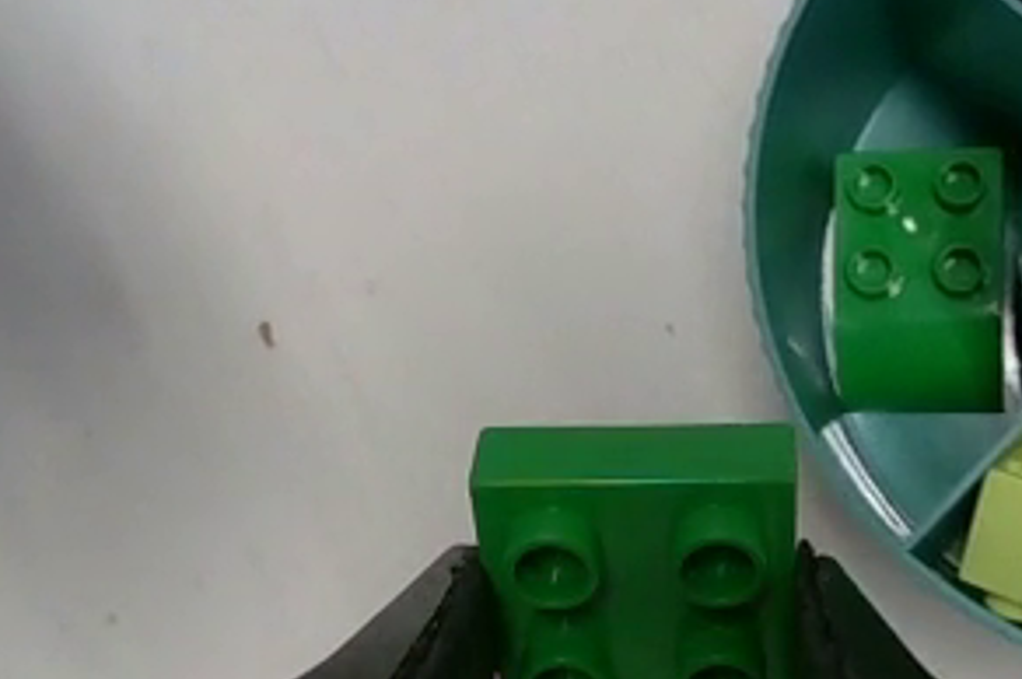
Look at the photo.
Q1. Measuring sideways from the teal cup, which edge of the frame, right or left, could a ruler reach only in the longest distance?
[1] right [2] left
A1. [2]

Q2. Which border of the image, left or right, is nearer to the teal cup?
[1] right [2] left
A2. [1]

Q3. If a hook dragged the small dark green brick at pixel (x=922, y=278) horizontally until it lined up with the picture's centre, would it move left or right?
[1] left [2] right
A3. [1]

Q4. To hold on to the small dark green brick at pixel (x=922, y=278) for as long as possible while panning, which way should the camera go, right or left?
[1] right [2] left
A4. [1]

